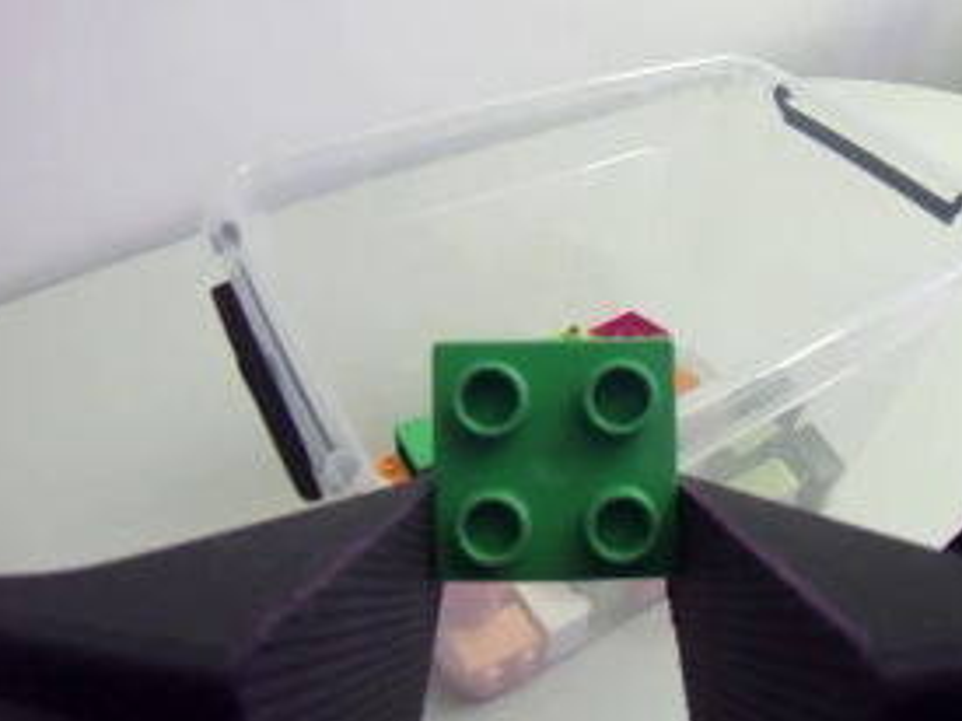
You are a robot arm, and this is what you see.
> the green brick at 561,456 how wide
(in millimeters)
31mm
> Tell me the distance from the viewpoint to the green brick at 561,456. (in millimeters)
97mm or so.
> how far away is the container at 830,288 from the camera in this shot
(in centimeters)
Roughly 38.7cm.
